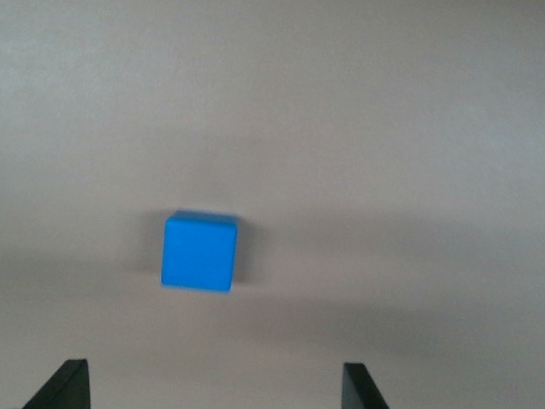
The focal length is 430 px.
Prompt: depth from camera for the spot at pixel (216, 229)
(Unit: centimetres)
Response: Roughly 30.1 centimetres.

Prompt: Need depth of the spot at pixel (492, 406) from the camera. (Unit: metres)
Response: Roughly 0.384 metres.

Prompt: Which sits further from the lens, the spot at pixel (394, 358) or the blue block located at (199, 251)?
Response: The spot at pixel (394, 358).

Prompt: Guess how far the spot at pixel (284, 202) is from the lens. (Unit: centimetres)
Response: Roughly 34.7 centimetres.

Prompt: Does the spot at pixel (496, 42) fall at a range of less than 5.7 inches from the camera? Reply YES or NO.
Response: NO.

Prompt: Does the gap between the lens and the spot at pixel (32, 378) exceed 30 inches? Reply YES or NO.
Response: NO.

